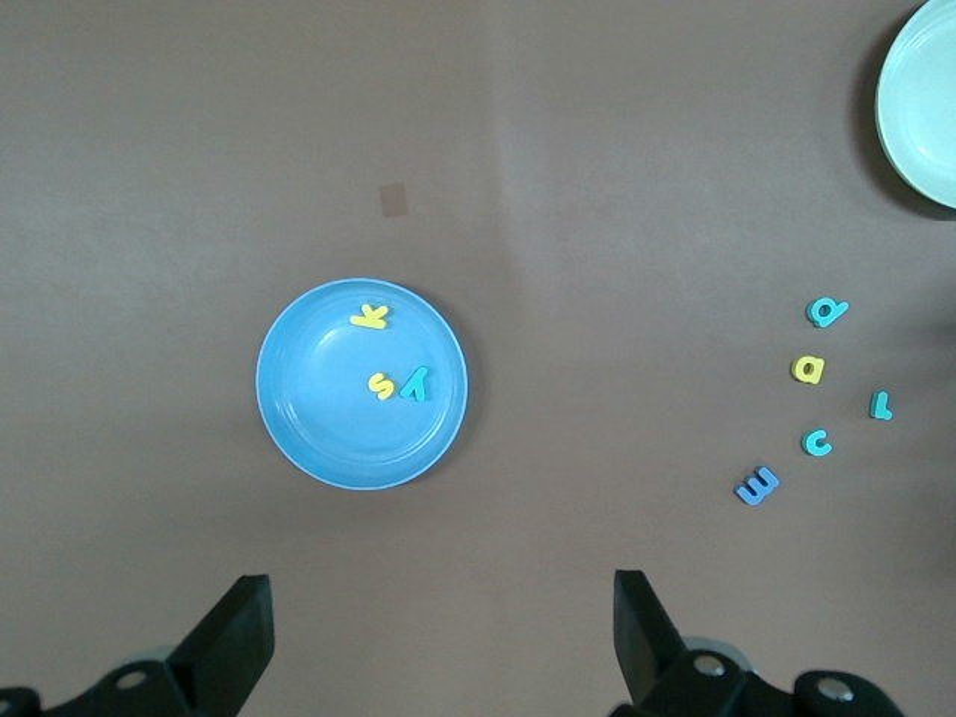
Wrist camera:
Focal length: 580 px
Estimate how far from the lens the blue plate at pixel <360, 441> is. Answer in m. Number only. 0.56
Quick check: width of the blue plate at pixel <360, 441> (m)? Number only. 0.20
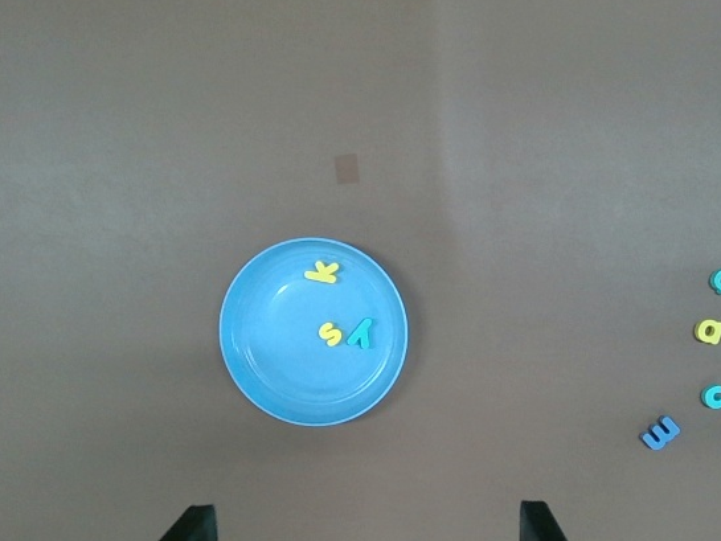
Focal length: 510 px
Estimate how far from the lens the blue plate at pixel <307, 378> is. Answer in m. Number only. 0.56
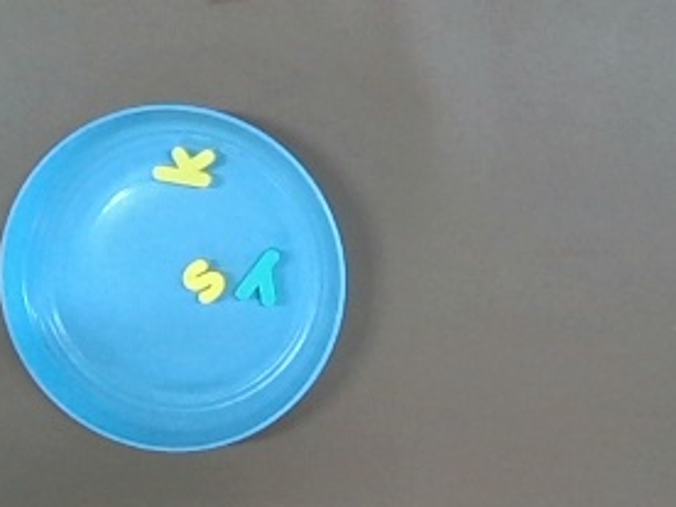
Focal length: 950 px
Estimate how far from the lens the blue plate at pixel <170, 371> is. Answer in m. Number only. 0.56
